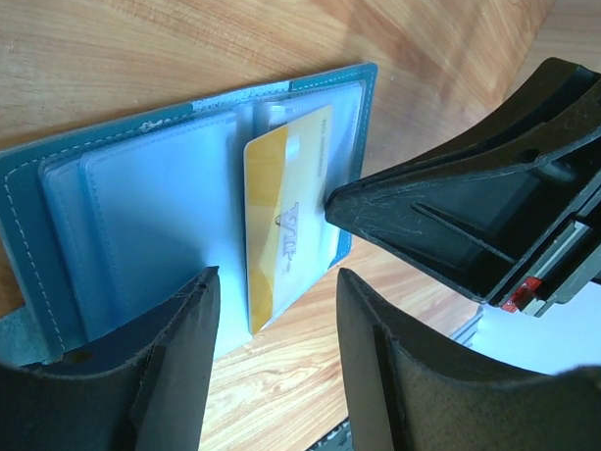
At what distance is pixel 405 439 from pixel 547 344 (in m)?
0.770

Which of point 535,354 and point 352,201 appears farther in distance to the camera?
point 535,354

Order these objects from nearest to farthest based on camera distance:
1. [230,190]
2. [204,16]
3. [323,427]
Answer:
[204,16]
[230,190]
[323,427]

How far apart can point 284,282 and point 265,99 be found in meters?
0.077

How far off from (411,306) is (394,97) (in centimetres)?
22.1

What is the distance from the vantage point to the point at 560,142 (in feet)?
0.516

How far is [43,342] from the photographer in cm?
10.5

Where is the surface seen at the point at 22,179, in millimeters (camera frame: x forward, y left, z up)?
(89, 61, 10)

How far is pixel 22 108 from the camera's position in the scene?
0.091 meters

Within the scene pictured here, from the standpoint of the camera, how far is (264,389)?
0.223m

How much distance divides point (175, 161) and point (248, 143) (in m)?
0.025

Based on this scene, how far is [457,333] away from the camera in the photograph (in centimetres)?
64.0

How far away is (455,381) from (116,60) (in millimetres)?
103

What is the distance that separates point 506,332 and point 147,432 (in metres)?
0.794

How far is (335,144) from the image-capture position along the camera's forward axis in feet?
0.597

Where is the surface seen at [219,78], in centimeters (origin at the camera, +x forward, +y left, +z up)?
(13.3, 2.6, 4.6)

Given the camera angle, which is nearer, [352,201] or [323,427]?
[352,201]

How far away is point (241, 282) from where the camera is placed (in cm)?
16.3

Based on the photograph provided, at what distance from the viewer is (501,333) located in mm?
753

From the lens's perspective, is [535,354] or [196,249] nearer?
[196,249]

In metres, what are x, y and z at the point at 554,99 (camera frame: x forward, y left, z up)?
(0.182, -0.107, 0.053)

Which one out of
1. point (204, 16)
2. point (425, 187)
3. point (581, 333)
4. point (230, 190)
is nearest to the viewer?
point (204, 16)

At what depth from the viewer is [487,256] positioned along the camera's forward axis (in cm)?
18.7
